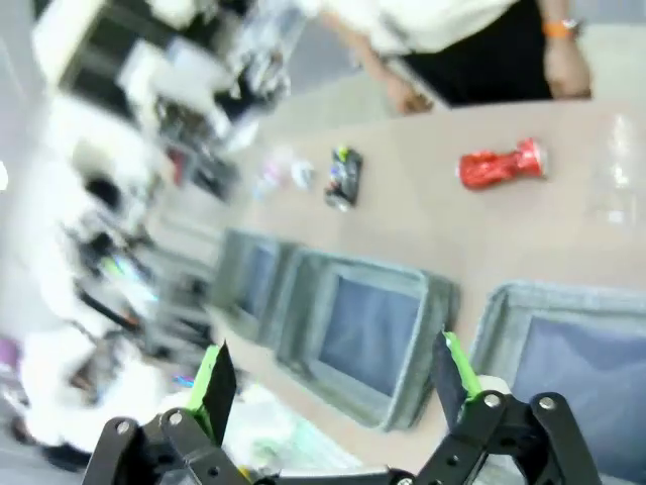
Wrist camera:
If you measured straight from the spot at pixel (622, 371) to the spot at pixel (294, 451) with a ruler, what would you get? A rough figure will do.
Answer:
~0.79 m
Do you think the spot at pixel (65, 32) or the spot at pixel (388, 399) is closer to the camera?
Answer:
the spot at pixel (388, 399)
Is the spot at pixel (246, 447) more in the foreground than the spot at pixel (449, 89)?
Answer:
no
